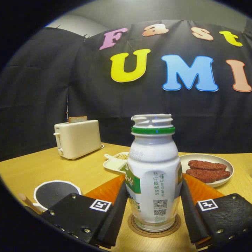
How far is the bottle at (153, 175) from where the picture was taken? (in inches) 3.4
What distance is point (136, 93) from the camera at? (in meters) 0.734
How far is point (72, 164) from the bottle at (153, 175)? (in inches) 15.8
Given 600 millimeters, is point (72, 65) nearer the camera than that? No
